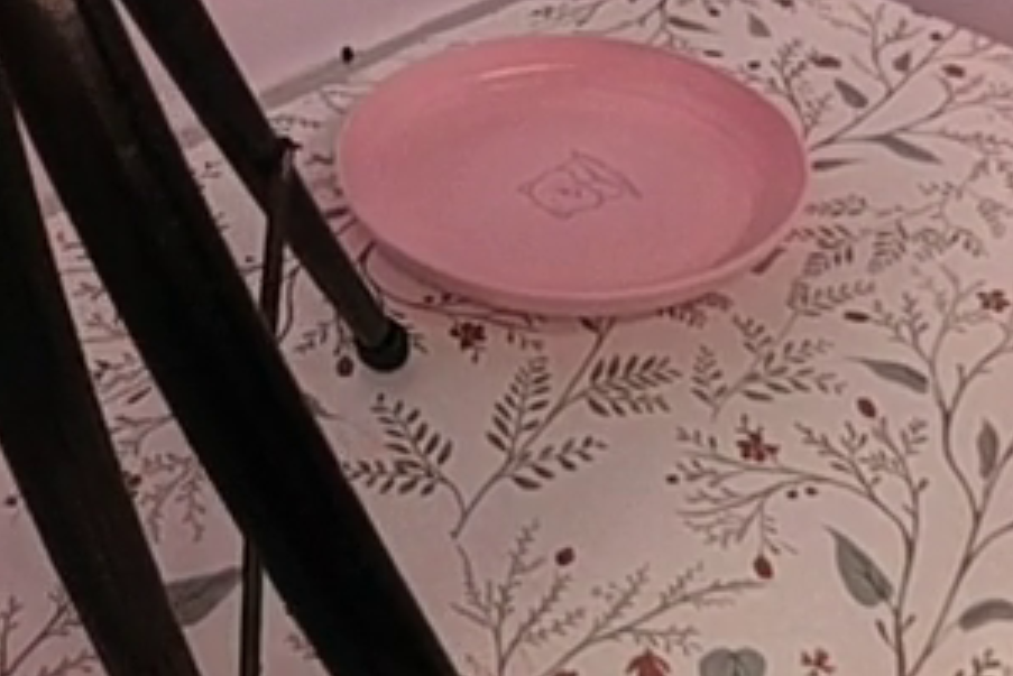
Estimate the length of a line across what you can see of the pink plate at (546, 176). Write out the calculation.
Actual span ≈ 19.5 cm
Opposite edges: (341, 176), (806, 176)
Span in the image = 806 − 341 = 465 px
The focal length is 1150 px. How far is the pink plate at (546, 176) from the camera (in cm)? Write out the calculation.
Distance = focal length × actual span ÷ span in the image = 1150 × 19.5 ÷ 465 = 48.2 cm
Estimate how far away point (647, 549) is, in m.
0.349
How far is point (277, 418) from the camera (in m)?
0.112
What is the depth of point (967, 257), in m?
0.477
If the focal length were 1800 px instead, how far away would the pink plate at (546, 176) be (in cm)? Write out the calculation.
Distance = focal length × actual span ÷ span in the image = 1800 × 19.5 ÷ 465 = 75.5 cm
